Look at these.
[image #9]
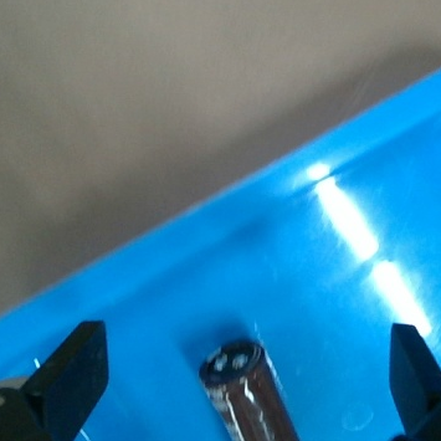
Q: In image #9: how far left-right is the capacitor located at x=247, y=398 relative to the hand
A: 0.002 meters left
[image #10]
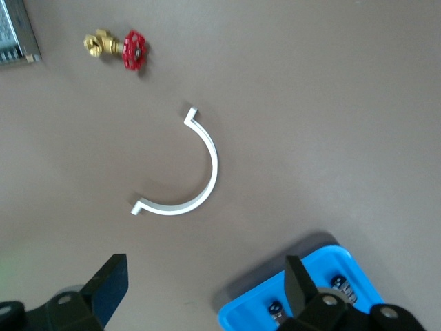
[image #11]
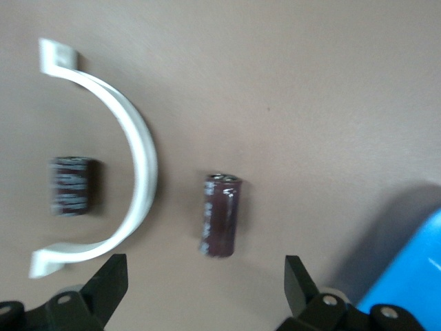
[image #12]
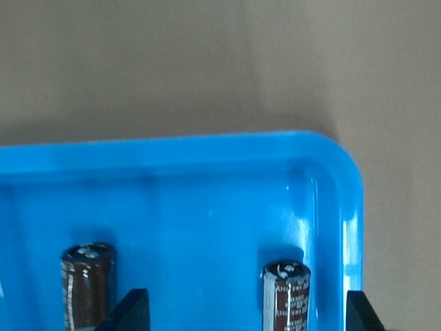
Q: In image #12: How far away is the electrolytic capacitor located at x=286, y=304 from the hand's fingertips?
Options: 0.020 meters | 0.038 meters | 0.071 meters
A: 0.038 meters
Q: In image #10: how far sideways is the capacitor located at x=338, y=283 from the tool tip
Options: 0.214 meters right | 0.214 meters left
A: 0.214 meters right
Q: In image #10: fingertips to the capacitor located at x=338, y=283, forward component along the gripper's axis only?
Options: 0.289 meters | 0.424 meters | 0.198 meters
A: 0.289 meters
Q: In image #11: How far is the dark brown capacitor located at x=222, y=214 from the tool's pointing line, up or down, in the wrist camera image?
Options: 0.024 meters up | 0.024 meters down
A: 0.024 meters up
